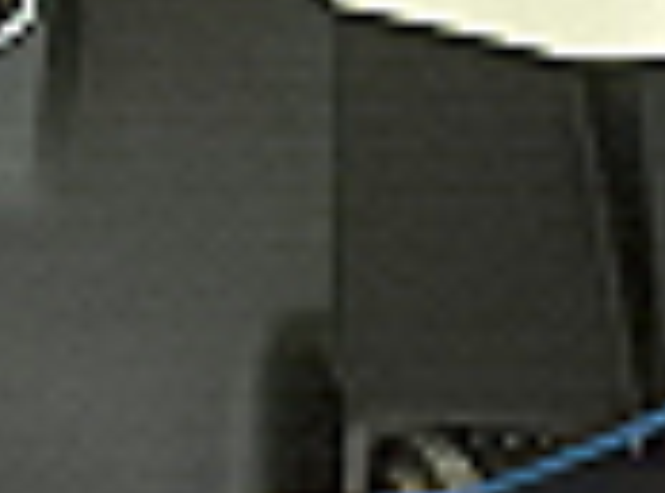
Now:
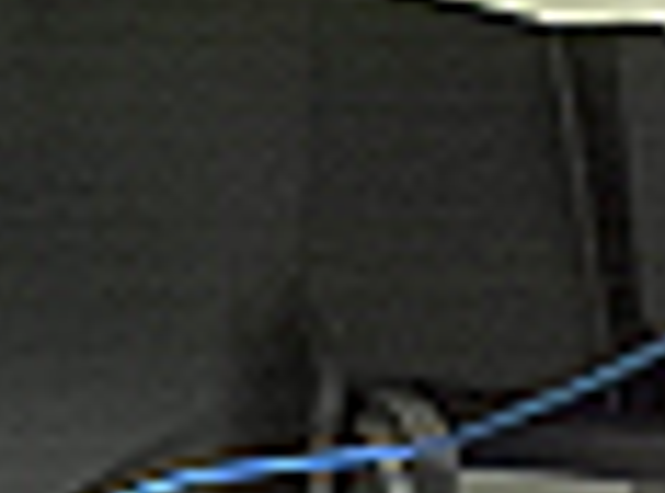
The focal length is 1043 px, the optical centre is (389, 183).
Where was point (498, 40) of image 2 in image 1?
[515, 75]
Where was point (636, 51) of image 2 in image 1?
[655, 86]
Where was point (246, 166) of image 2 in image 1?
[276, 211]
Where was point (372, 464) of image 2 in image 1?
out of view
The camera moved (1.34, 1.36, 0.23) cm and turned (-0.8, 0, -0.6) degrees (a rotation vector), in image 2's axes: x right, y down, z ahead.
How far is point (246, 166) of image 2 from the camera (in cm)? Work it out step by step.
Match in image 1: (276, 211)
Lens distortion: small
With the camera's turn undone = (276, 211) rotated by (0.8, 0, 0.6) degrees = (276, 195)
Shift in x = 276 - 246 = 30 px
Pixels from centre = 276 - 389 = -113 px
Depth = (focal length * move right - pixels from centre * move ahead) / shift = (1043 * 1.34 - (-113) * 0.23) / 30 = (1397.62 - (-25.99)) / 30 = 1423.61 / 30 = 47.5 cm
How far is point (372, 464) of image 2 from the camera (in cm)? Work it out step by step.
Match in image 1: out of view, so can't triangulate
Estimated depth ~ 37.9 cm
